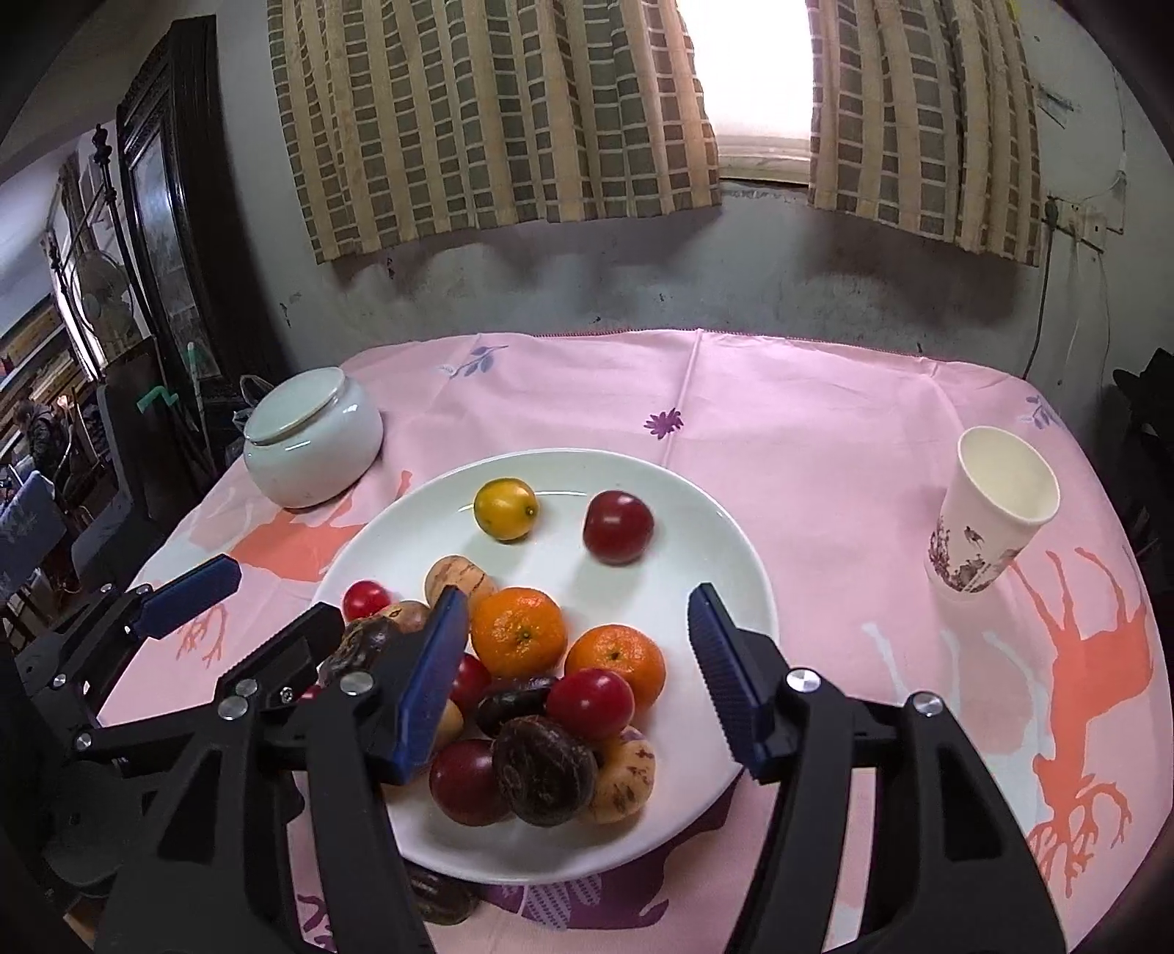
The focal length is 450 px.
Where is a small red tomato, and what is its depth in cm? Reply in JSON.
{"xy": [365, 600], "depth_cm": 22.9}
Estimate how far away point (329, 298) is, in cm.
104.0
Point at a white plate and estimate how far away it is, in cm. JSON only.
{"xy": [661, 588], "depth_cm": 24.0}
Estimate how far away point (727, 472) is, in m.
0.294
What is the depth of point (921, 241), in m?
0.568
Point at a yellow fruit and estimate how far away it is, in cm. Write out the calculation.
Pixel: (505, 508)
Opposite edges: (483, 485), (530, 531)
Apparent size = √((530 - 483)² + (531 - 485)²) = 66 px
True size ≈ 4.0 cm
Depth = focal length · true size / apparent size = 450 · 4.0 / 66 = 27.3 cm
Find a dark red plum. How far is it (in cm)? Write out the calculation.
Pixel: (618, 527)
Opposite edges: (610, 565), (626, 492)
Apparent size = √((626 - 610)² + (565 - 492)²) = 75 px
True size ≈ 4.2 cm
Depth = focal length · true size / apparent size = 450 · 4.2 / 75 = 25.2 cm
